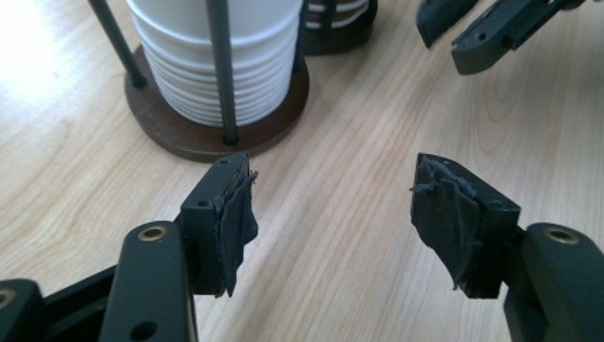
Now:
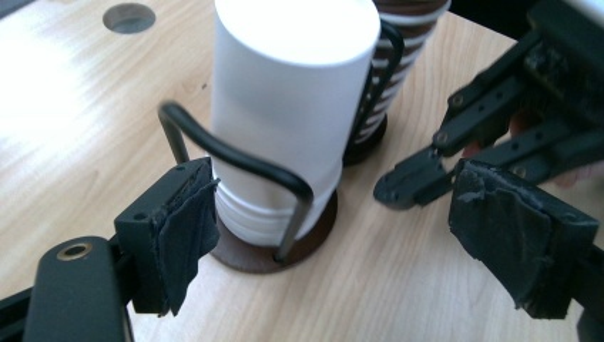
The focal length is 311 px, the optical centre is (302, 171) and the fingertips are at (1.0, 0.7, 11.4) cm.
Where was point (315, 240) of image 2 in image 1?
[279, 124]
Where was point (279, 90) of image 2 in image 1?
out of view
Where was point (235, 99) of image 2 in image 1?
out of view
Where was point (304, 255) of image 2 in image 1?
[263, 140]
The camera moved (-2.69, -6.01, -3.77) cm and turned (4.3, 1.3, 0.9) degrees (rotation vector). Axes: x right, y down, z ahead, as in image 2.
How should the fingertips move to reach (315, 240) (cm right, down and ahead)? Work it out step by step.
In image 1: (279, 124)
Lens distortion: small
With the camera's turn undone = (279, 124) rotated by (-4.3, -1.3, -0.9) degrees = (272, 148)
Parallax in y = 148 − 240 = -92 px
Pixels from centre = 148 − 171 = -23 px
Depth = (focal length × move down − pixels from centre × move ahead) ÷ parallax = (311 × (-6.01) − (-23) × (-3.77)) ÷ (-92) = (-1869.11 − 86.71) ÷ (-92) = -1955.82 ÷ (-92) = 21.3 cm
Right of the camera = (x − centre x) × depth ÷ focal length = (315 − 302) × 21.3 ÷ 311 = 0.9 cm
Down from the camera = (y − centre y) × depth ÷ focal length = (240 − 171) × 21.3 ÷ 311 = 4.7 cm
From the fingertips = (right, down, depth) − fingertips = (0.9, 4.7, 21.3) − (1.0, 0.7, 11.4) = (-0.1, 4.0, 9.9) cm
Between the fingers? no
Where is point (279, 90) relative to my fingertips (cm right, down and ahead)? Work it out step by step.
In image 1: out of view, so can't triangulate
Estimated depth ≈ 10.7 cm
Right of the camera = (x − centre x) × depth ÷ focal length = (279 − 302) × 10.7 ÷ 311 = -0.8 cm
Down from the camera = (y − centre y) × depth ÷ focal length = (90 − 171) × 10.7 ÷ 311 = -2.8 cm
From the fingertips = (right, down, depth) − fingertips = (-0.8, -2.8, 10.7) − (1.0, 0.7, 11.4) = (-1.8, -3.5, -0.7) cm
Between the fingers? no
